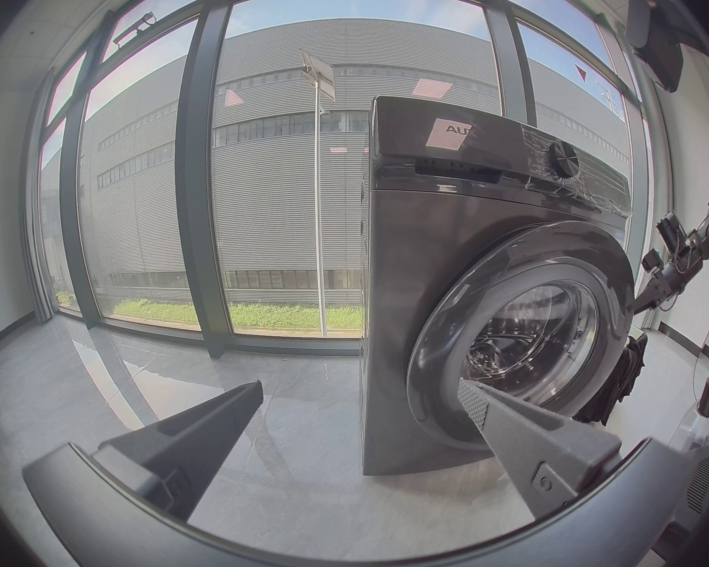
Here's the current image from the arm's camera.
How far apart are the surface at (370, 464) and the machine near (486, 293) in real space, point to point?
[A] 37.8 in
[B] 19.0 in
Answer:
B
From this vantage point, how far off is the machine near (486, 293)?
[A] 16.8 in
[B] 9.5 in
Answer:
B
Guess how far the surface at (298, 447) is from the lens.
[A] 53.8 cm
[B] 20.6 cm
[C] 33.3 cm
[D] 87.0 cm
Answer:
A
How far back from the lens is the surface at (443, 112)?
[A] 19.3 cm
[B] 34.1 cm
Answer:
A
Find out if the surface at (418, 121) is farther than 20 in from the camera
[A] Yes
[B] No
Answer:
B
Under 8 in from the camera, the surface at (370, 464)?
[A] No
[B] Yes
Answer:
A
